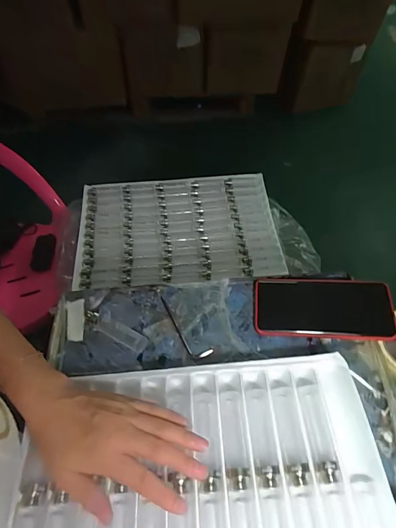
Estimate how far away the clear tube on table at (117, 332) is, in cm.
42.0
